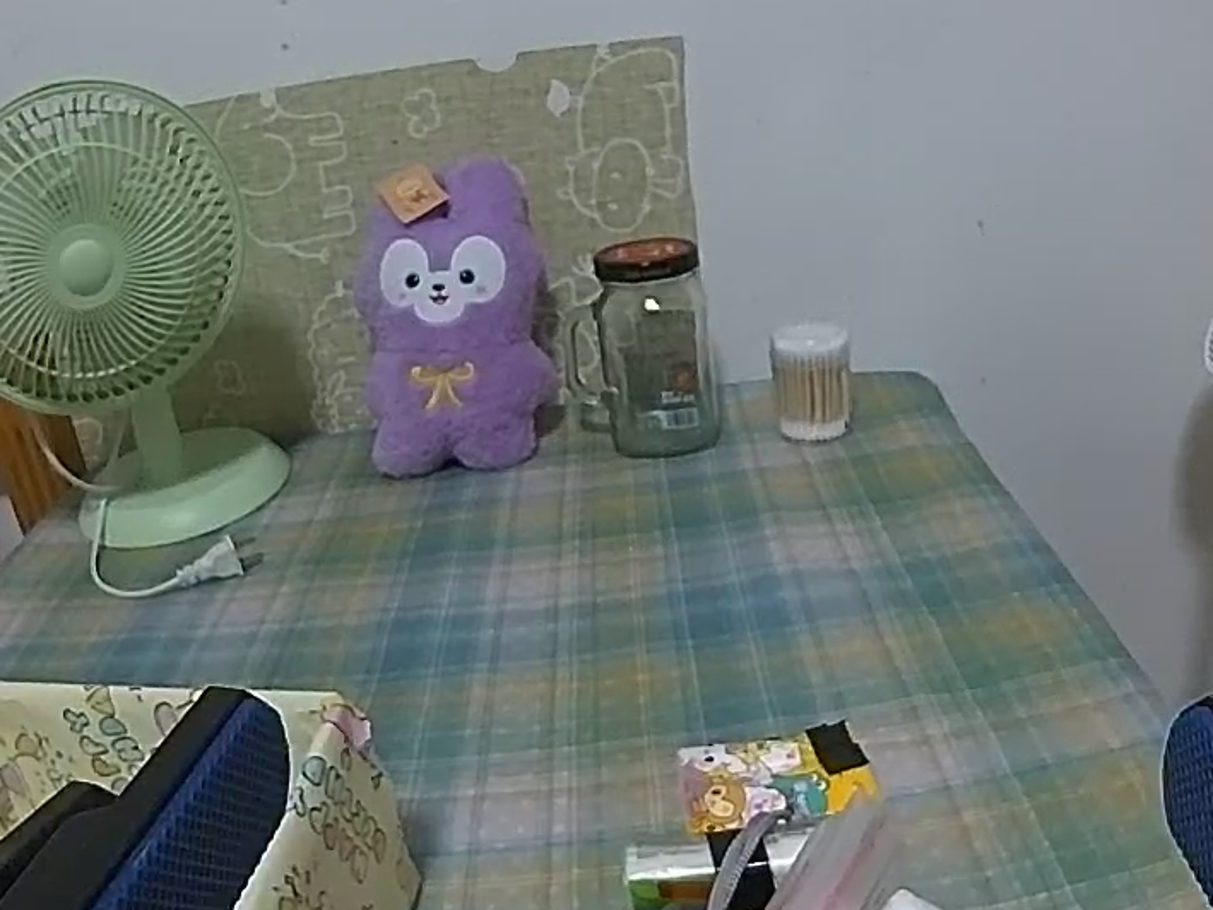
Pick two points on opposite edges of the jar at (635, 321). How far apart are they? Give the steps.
Physical span ≈ 15.2 cm
Edges: (624, 241), (655, 456)
Span in pixels = √((655 - 624)² + (456 - 241)²) = 217 px
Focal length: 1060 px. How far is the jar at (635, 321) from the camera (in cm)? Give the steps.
Depth = focal length · physical span / span in pixels = 1060 · 15.2 / 217 = 74.2 cm
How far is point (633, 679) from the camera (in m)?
0.505
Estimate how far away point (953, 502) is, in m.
0.648
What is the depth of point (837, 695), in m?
0.479
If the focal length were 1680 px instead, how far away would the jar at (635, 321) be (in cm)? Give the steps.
Depth = focal length · physical span / span in pixels = 1680 · 15.2 / 217 = 117.7 cm
